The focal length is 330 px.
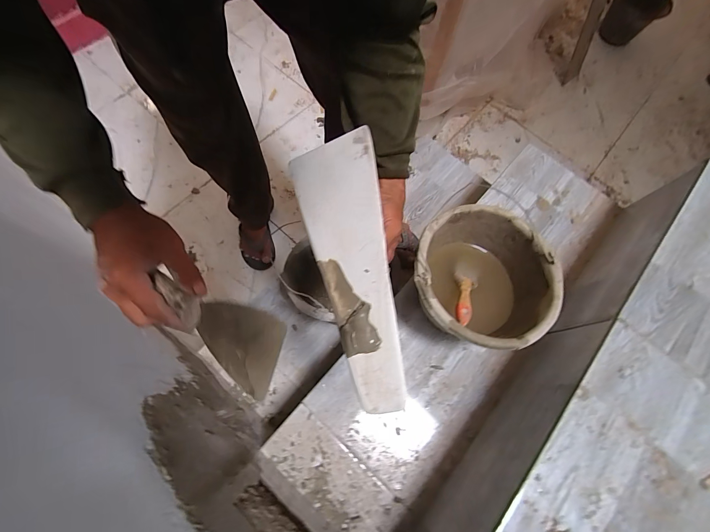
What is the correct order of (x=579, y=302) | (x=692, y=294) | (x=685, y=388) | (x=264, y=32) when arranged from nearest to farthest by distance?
(x=685, y=388) → (x=692, y=294) → (x=579, y=302) → (x=264, y=32)

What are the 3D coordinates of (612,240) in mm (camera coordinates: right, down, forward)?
(551, -54, 696)

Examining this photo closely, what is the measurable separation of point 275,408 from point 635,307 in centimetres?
70.2

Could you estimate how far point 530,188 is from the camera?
769 mm

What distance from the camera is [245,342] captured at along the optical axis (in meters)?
0.30

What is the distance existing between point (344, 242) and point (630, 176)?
1467 mm

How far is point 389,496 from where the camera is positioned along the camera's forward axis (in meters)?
0.54

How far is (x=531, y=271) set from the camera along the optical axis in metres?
0.57

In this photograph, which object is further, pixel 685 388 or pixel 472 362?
pixel 472 362

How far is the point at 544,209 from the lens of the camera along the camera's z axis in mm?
755

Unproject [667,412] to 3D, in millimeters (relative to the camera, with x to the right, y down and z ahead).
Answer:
(418, 196, 436)

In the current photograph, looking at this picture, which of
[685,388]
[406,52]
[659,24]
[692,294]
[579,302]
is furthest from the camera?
[659,24]

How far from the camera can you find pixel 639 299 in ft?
1.63

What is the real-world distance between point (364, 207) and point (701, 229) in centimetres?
59.2

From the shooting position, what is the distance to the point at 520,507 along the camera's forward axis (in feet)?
1.27

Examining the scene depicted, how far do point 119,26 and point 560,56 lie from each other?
172.7cm

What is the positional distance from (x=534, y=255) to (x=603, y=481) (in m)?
0.32

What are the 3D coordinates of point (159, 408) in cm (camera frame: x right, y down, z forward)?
(-23.2, 16.9, 38.5)

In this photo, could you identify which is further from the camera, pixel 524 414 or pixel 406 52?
pixel 524 414

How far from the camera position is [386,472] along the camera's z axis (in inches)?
21.66

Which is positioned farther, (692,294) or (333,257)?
(692,294)

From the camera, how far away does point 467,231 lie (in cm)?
60.1

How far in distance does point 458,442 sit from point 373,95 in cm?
56.8
